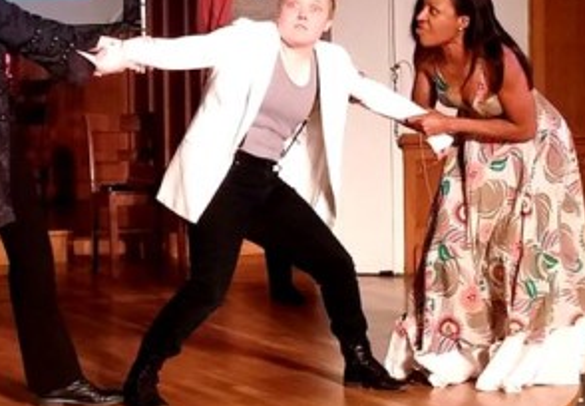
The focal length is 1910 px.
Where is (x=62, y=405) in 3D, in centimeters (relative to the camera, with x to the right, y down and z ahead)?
(-64, 56, 537)

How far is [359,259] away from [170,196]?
382 centimetres

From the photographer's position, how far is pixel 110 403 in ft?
17.6

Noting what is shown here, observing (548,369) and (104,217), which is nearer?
(548,369)

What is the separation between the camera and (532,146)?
5.69 m

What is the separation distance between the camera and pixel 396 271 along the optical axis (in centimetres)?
902

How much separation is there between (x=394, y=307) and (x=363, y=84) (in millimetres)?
2450

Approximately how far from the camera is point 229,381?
588 cm

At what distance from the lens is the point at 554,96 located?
31.1 feet

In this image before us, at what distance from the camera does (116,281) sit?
27.9 feet

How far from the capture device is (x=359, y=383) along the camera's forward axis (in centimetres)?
568

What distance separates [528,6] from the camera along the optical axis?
30.6 feet

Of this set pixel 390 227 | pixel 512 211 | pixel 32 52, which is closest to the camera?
pixel 32 52

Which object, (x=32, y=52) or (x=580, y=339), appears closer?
(x=32, y=52)

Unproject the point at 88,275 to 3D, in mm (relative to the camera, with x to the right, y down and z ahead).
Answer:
(-936, 333, 8772)

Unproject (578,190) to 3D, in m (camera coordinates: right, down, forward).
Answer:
(0.86, -0.04, 5.78)

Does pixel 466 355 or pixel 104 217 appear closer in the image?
pixel 466 355

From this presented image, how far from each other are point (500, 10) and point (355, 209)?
1.23 m

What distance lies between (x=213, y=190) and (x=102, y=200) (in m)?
4.22

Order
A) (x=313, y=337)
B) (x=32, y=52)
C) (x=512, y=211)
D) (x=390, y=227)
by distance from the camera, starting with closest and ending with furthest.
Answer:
1. (x=32, y=52)
2. (x=512, y=211)
3. (x=313, y=337)
4. (x=390, y=227)

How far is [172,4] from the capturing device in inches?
426

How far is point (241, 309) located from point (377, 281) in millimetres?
1299

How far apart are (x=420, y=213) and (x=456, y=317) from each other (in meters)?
2.63
